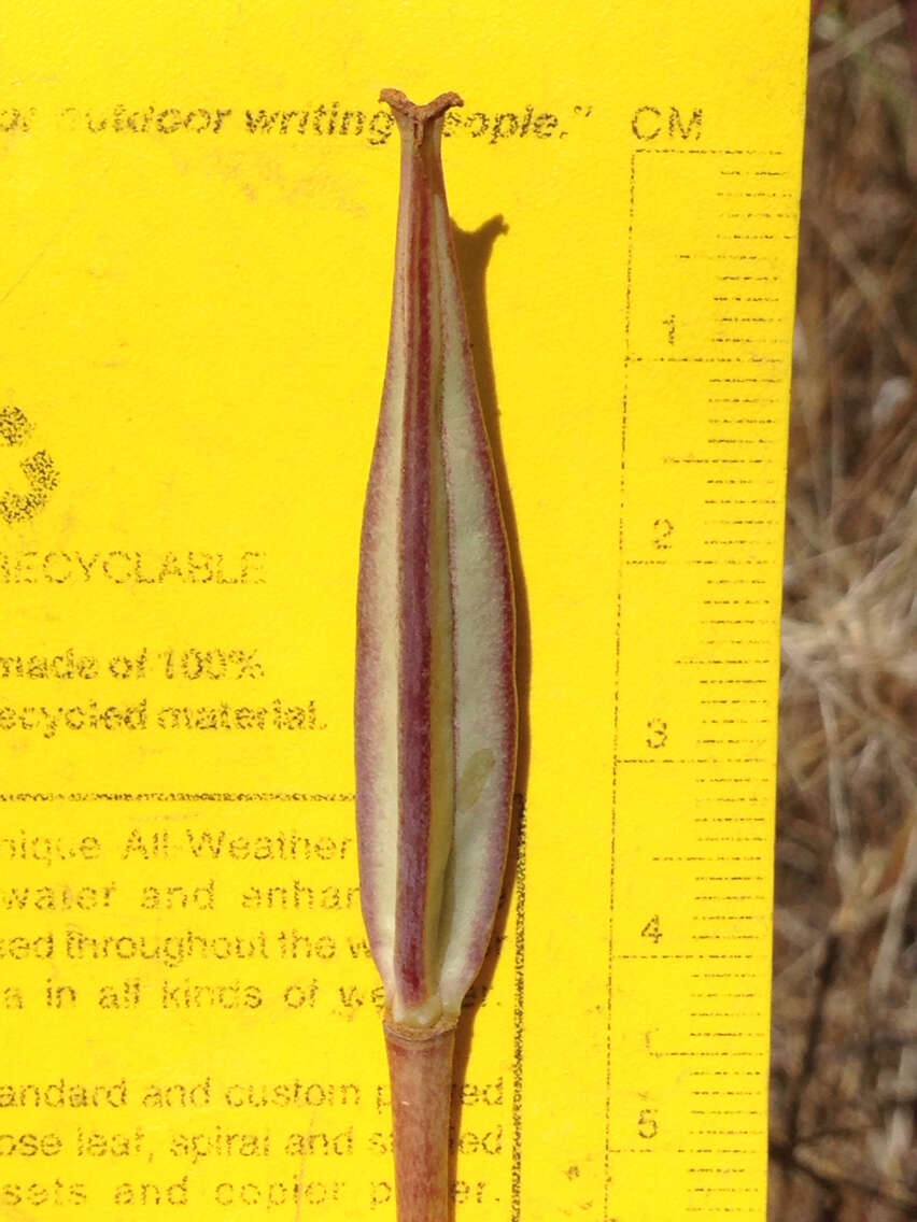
[request] Width of the centimeter scale please. In millimeters, please.
[reply] 8 mm.
[request] Depth reading at the centimeter scale?
Options: 42 mm | 88 mm | 185 mm | 20 mm
[reply] 88 mm
